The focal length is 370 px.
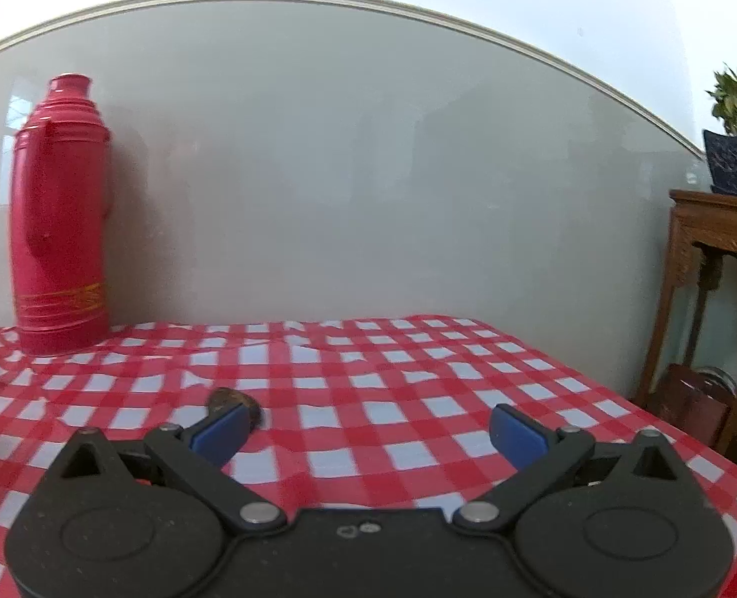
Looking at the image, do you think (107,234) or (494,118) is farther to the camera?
(494,118)

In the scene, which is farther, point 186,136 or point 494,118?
point 494,118

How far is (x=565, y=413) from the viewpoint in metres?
0.306

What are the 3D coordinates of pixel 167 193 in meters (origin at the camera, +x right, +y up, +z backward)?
(-0.297, 0.160, -0.480)

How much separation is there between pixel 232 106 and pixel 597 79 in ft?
2.557

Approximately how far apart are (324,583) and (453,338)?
1.604ft

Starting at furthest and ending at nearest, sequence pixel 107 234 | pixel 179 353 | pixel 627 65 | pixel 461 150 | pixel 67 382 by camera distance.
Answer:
pixel 627 65, pixel 461 150, pixel 107 234, pixel 179 353, pixel 67 382

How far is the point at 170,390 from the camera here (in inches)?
12.02

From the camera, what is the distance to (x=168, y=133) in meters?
0.461

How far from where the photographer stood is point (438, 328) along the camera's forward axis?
56.2cm

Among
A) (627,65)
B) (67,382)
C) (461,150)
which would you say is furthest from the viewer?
(627,65)

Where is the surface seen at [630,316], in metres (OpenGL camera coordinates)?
(0.678, -0.035, -0.790)

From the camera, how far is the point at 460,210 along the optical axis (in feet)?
1.994

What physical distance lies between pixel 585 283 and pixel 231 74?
31.24 inches

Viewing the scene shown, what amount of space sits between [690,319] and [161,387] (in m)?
1.374

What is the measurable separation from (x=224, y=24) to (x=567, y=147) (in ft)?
2.229

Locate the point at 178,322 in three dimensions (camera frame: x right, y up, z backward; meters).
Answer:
(-0.292, -0.034, -0.520)

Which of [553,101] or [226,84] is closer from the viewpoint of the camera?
[226,84]

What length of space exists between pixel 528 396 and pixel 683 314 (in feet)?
3.232

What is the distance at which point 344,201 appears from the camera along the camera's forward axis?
555 mm

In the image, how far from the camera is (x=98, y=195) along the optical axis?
378 millimetres

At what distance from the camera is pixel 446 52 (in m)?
0.544

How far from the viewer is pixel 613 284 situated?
746 millimetres
